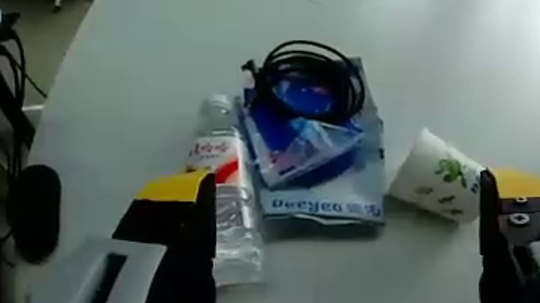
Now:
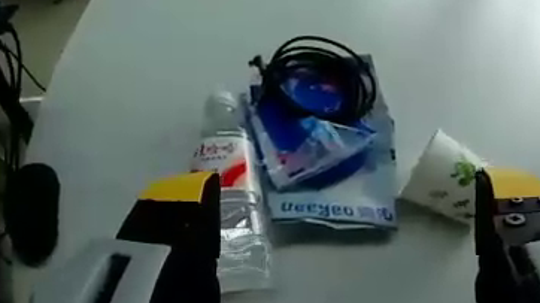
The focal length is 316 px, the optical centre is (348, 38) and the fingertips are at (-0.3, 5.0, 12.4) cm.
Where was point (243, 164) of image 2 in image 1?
[236, 161]
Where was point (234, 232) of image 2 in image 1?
[226, 226]
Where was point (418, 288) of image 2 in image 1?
[406, 283]
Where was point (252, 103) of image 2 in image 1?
[246, 105]
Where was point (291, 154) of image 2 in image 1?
[282, 153]
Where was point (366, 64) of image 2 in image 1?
[355, 67]
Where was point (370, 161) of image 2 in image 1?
[359, 160]
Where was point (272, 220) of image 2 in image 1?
[263, 216]
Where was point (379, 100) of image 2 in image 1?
[368, 101]
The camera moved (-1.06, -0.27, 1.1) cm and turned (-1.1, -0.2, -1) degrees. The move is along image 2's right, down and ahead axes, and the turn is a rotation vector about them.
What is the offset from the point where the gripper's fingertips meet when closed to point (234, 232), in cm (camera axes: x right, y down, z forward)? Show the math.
Match in image 1: (226, 226)
Lens distortion: noticeable, but triangulation still works here
Corrected for the turn = (226, 226) rotated by (1.1, 0.2, 1) degrees = (225, 216)
Shift in y = 216 - 232 = -16 px
Pixels from centre = 216 - 38 = 178 px
Depth = (focal length * move down - pixels from centre * move ahead) / shift = (316 * (-0.27) - 178 * 1.1) / (-16) = (-85.32 - 195.8) / (-16) = -281.12 / (-16) = 17.6 cm
Right of the camera ≈ -7.7 cm
Down from the camera ≈ 13.2 cm
Offset = (right, down, depth) - fingertips = (-7.7, 13.2, 17.6) - (-0.3, 5.0, 12.4) = (-7.4, 8.2, 5.2) cm
Between the fingers? no
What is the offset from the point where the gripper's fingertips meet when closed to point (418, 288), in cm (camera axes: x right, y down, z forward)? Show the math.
Match in image 1: (406, 283)
Lens distortion: too large to triangulate
Depth ≈ 18.3 cm
Right of the camera ≈ 5.4 cm
Down from the camera ≈ 19.4 cm
Offset = (right, down, depth) - fingertips = (5.4, 19.4, 18.3) - (-0.3, 5.0, 12.4) = (5.7, 14.4, 5.9) cm
Between the fingers? no
